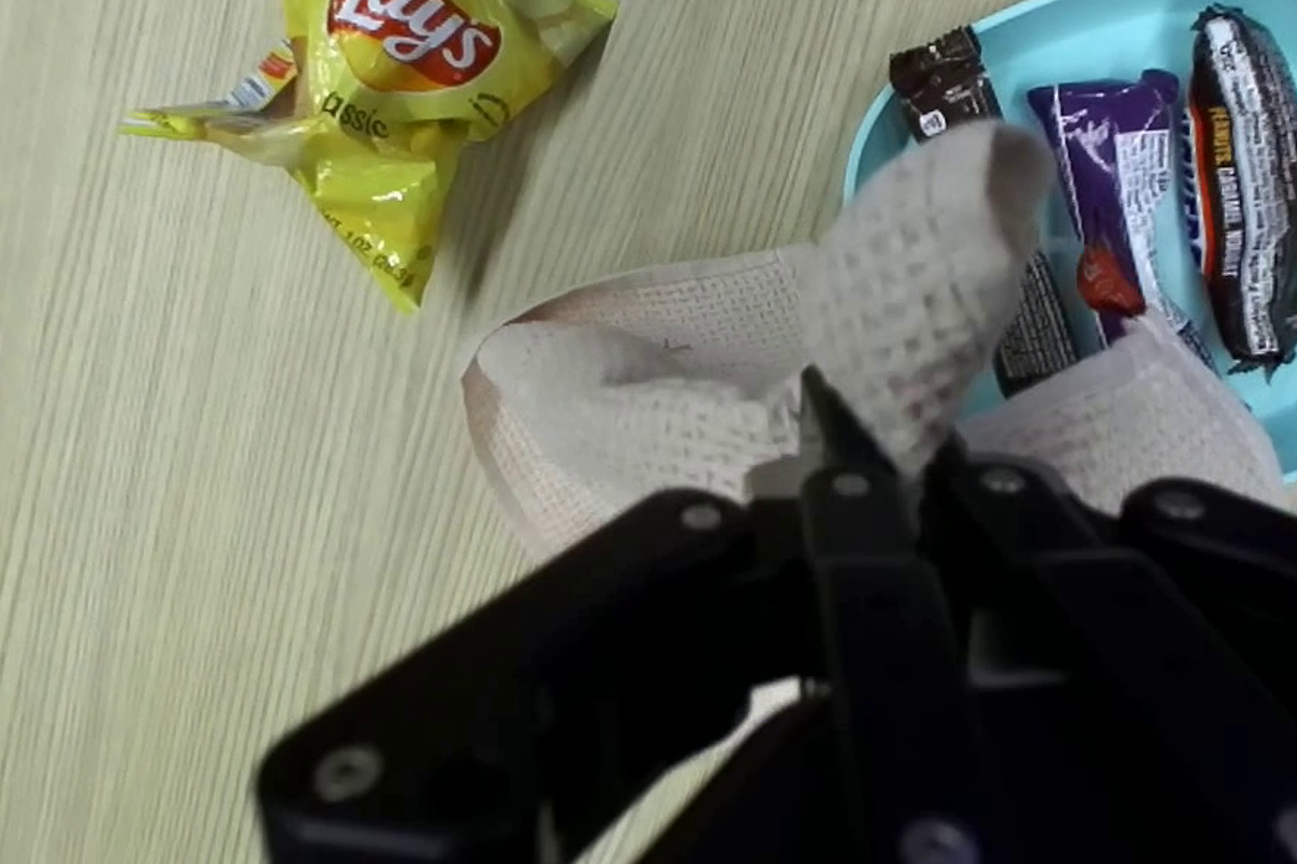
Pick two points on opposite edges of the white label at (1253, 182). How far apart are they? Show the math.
Physical span ≈ 11.1 cm
Edge pixels: (1233, 25), (1276, 349)
Span in pixels = √((1276 − 1233)² + (349 − 25)²) = 327 px
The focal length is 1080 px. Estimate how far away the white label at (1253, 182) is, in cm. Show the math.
Distance from the camera = focal length × physical span / span in pixels = 1080 × 11.1 / 327 = 36.7 cm
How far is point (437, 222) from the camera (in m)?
0.408
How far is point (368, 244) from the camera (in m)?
0.401
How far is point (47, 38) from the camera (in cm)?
45.8
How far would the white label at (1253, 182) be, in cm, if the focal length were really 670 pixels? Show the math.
Distance from the camera = focal length × physical span / span in pixels = 670 × 11.1 / 327 = 22.7 cm
